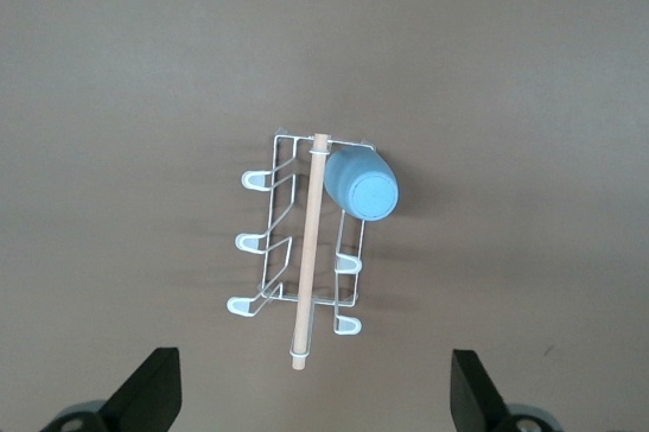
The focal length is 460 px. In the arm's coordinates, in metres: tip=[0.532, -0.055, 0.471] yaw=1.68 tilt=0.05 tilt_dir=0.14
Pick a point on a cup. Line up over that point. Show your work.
Cup: pixel (362, 185)
Where the gripper would land: (336, 200)
Gap right in the picture ~ 0.029 m
Gap up in the picture ~ 0.037 m
Picture right, in the arm's axes = (cos(yaw), sin(yaw)) = (cos(1.68), sin(1.68)) = (-0.109, 0.994)
Picture up, in the arm's axes = (-sin(yaw), cos(yaw)) = (-0.994, -0.109)
Move = gap right * picture right + gap up * picture up = 0.029 * (-0.109, 0.994) + 0.037 * (-0.994, -0.109) = (-0.040, 0.025) m
New position = tip + move = (0.532, -0.055) + (-0.040, 0.025) = (0.492, -0.030) m
Length of the move = sqrt((-0.040)**2 + 0.025**2) = 0.047 m
Lined up before the move (within 0.02 m)? 0.047 >= 0.02, so no
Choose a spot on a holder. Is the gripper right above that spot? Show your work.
Holder: pixel (306, 270)
Where the gripper would land: (336, 200)
Gap right in the picture ~ -0.029 m
Gap up in the picture ~ -0.047 m
Picture right, in the arm's axes = (cos(yaw), sin(yaw)) = (cos(1.68), sin(1.68)) = (-0.109, 0.994)
Picture up, in the arm's axes = (-sin(yaw), cos(yaw)) = (-0.994, -0.109)
Move = gap right * picture right + gap up * picture up = -0.029 * (-0.109, 0.994) + (-0.047) * (-0.994, -0.109) = (0.050, -0.024) m
New position = tip + move = (0.532, -0.055) + (0.050, -0.024) = (0.582, -0.079) m
Length of the move = sqrt(0.050**2 + (-0.024)**2) = 0.055 m
Lined up (within 0.02 m)? 0.055 >= 0.02, so no
